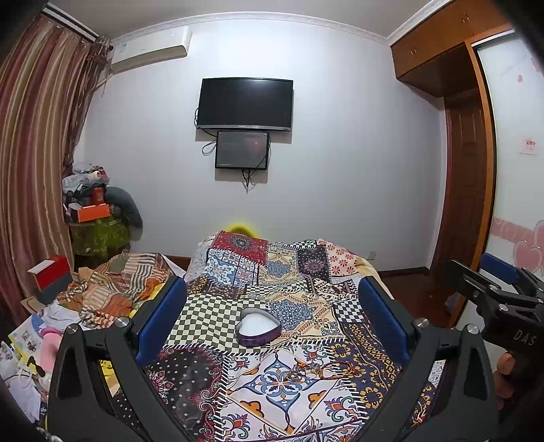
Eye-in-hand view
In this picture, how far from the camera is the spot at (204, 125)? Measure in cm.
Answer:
I'd estimate 141.5 cm.
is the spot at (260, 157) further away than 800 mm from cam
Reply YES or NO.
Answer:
YES
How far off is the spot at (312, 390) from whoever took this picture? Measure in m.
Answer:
About 0.230 m.
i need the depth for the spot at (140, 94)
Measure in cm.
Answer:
Around 135.1 cm.
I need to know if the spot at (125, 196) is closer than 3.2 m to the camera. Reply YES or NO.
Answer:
YES
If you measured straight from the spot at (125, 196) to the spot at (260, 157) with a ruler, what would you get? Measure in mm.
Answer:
It's about 1132 mm.
